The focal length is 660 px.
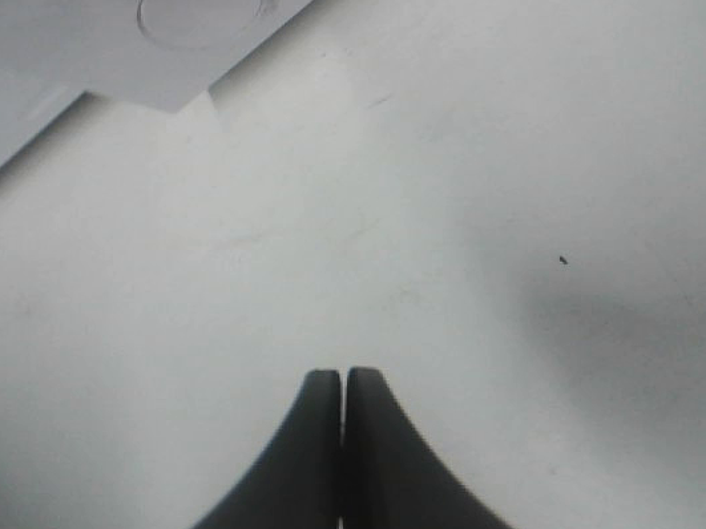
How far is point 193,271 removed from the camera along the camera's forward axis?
24.1 centimetres

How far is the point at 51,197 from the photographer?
0.923ft

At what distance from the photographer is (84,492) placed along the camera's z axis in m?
0.260

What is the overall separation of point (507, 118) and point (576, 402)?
0.259 feet

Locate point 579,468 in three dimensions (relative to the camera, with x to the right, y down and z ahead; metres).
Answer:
(0.058, 0.052, 0.174)

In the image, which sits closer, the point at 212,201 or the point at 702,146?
the point at 702,146

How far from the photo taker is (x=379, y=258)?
0.205 meters

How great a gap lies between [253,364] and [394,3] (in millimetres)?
126

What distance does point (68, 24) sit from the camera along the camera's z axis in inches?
6.82

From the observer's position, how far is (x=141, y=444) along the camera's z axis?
0.810 ft

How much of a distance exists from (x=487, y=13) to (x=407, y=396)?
4.49 inches

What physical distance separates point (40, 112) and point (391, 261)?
0.121m

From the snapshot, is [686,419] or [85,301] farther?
[85,301]

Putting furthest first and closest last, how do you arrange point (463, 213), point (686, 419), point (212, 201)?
point (212, 201) → point (463, 213) → point (686, 419)

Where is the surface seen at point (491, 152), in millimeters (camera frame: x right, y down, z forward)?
(39, -32, 189)

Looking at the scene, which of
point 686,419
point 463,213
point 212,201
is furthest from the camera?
point 212,201

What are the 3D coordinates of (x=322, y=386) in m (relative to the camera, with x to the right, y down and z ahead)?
(-0.005, 0.020, 0.109)

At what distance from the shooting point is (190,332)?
23.9 cm

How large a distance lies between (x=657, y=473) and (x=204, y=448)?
14.3 cm

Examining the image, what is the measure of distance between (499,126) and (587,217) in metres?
0.036

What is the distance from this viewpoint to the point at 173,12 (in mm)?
182

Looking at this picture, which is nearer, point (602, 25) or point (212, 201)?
point (602, 25)

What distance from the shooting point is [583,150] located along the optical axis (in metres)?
0.177
